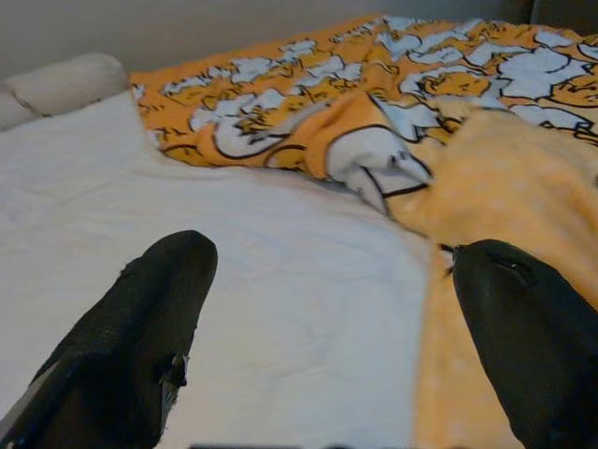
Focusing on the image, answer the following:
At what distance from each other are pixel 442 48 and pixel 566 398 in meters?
0.944

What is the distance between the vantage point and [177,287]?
7.7 centimetres

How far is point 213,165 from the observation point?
0.599 m

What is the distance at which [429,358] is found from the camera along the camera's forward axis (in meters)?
0.284

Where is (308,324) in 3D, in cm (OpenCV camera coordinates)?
(0.7, 8.5, 33.6)

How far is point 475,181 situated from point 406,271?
0.107 meters

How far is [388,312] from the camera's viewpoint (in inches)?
12.99

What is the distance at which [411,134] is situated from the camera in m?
0.441

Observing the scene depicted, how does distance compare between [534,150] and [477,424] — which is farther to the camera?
[534,150]

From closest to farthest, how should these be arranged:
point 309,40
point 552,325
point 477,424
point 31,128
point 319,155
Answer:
1. point 552,325
2. point 477,424
3. point 319,155
4. point 31,128
5. point 309,40

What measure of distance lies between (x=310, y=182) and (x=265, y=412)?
11.83 inches

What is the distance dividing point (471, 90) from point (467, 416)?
563mm

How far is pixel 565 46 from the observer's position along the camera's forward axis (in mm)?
711

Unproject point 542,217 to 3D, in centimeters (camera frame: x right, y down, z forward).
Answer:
(19.3, -0.8, 30.2)

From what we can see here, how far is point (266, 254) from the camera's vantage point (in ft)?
1.365

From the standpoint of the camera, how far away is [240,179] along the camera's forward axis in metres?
0.552

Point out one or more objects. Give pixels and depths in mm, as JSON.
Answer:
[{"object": "white sheet", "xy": [281, 282], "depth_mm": 381}]
